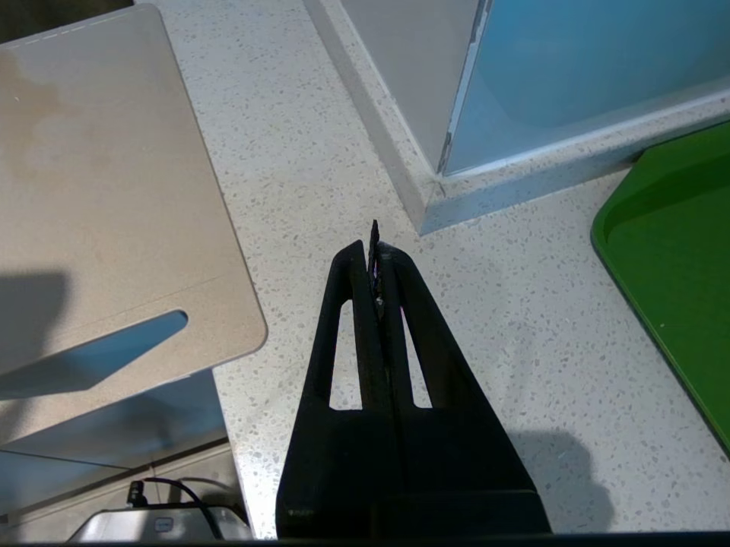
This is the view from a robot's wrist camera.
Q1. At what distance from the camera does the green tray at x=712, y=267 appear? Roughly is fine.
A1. 0.37 metres.

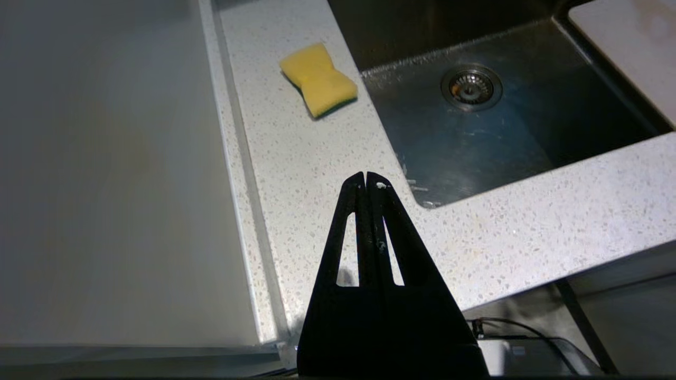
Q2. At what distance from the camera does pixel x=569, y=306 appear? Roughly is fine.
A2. 0.94 metres.

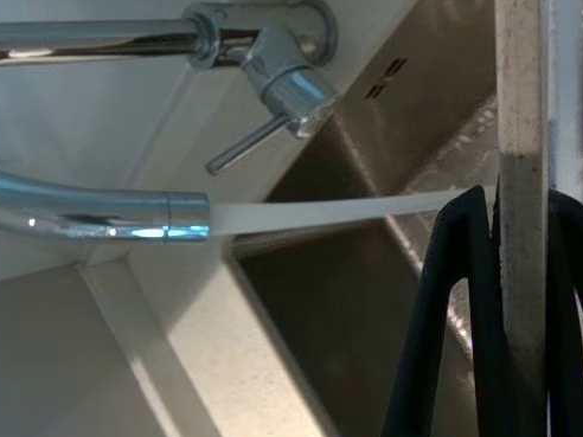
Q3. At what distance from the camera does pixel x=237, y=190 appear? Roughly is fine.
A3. 0.77 metres.

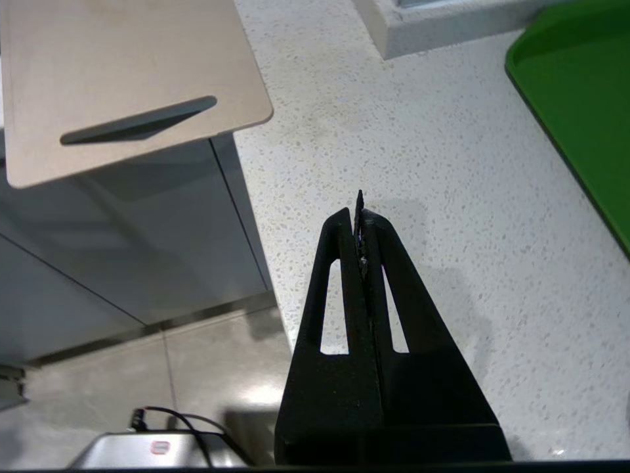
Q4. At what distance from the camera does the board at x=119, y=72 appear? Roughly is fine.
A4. 0.43 metres.

